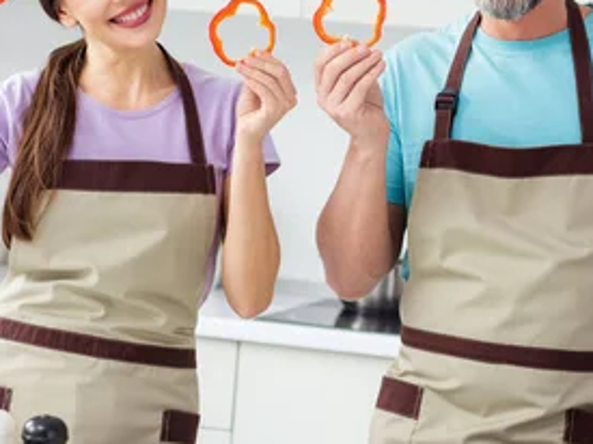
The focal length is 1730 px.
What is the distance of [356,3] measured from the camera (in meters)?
3.78

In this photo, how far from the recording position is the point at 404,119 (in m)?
2.48

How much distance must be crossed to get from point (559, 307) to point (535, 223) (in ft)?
0.41

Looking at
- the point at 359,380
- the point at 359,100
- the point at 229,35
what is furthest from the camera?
the point at 229,35

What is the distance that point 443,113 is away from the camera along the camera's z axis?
95.9 inches

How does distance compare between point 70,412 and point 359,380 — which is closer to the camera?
point 70,412

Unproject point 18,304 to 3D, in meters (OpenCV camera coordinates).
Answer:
(-0.40, 0.12, 2.48)

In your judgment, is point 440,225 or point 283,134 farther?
point 283,134

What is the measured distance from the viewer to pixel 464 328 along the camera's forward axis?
7.72 feet

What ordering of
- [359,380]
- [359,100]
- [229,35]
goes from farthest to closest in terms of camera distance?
1. [229,35]
2. [359,380]
3. [359,100]

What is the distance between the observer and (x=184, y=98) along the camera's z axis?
8.33ft

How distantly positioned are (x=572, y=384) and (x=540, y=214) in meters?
0.24

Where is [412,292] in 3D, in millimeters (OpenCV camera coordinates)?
(163, 98, 2419)

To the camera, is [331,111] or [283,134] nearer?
[331,111]

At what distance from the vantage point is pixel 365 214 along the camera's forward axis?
2.36m

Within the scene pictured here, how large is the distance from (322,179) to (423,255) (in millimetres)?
1848

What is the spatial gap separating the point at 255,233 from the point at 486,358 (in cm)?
36

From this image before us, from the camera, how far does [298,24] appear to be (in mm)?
4194

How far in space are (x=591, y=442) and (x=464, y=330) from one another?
0.22 metres

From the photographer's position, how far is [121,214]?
2.49 meters

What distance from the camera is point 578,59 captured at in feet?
7.89

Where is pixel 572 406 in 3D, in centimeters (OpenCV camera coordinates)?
(37, 25, 231)

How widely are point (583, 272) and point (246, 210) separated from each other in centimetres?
47
